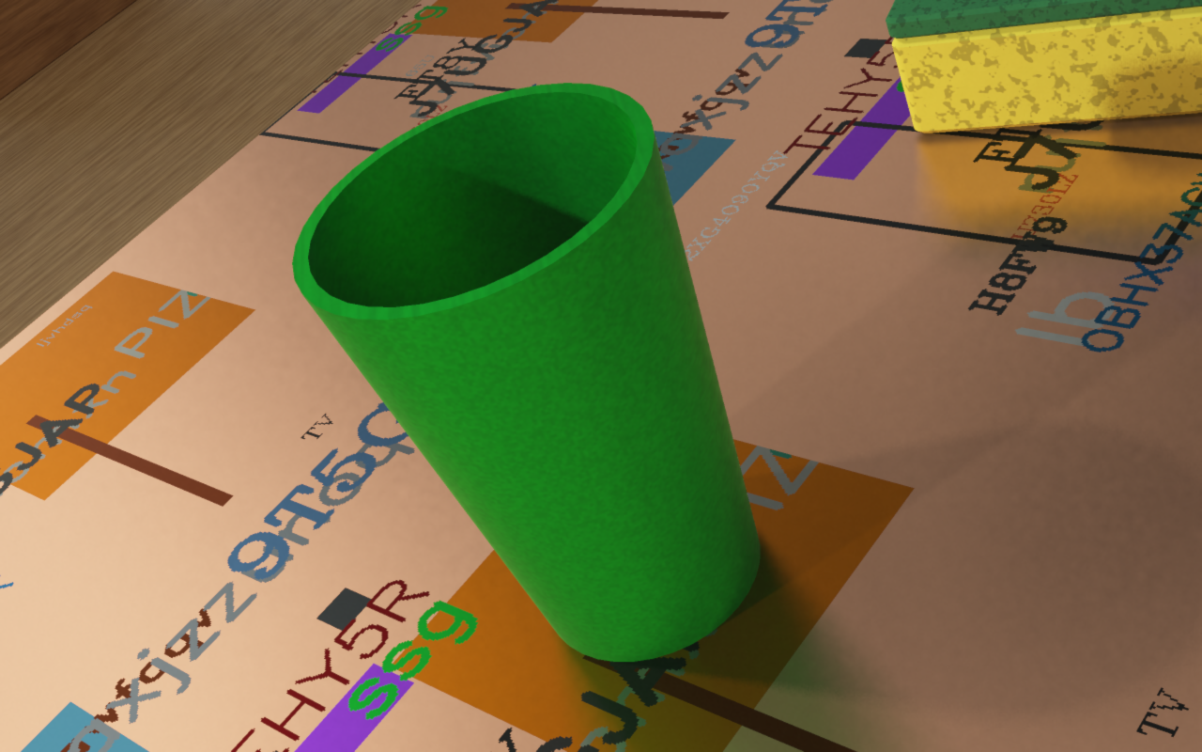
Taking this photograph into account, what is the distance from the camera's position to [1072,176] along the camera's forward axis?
378mm

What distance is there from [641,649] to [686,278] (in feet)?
0.252

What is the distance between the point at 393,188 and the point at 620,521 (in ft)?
0.247

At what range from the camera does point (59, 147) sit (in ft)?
9.753

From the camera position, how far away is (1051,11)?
373 mm

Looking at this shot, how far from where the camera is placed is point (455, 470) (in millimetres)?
276

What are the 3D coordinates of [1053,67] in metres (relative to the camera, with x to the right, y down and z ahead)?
(0.111, -0.076, 0.383)

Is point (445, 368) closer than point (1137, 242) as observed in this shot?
Yes

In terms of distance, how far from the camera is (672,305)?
0.267 metres

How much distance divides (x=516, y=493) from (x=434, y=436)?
1.8 cm

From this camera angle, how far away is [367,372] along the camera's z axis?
266 millimetres

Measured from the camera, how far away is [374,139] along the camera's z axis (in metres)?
0.527

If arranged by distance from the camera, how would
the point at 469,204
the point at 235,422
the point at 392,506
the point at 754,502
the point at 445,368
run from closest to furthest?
the point at 445,368 < the point at 469,204 < the point at 754,502 < the point at 392,506 < the point at 235,422

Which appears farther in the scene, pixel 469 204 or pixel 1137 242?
pixel 1137 242

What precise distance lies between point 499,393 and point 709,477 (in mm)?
52

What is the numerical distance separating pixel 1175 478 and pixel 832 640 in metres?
0.072

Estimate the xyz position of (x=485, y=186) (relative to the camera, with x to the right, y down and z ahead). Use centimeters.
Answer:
(-2.2, -3.6, 30.0)

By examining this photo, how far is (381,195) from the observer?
292mm

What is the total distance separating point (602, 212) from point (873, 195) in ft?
0.555

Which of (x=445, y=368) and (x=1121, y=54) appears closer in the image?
(x=445, y=368)

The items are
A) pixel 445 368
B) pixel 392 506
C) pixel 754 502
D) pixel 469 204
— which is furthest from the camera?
pixel 392 506

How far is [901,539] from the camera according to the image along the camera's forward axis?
0.308m

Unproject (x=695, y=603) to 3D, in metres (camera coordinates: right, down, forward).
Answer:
(0.018, 0.043, 0.300)
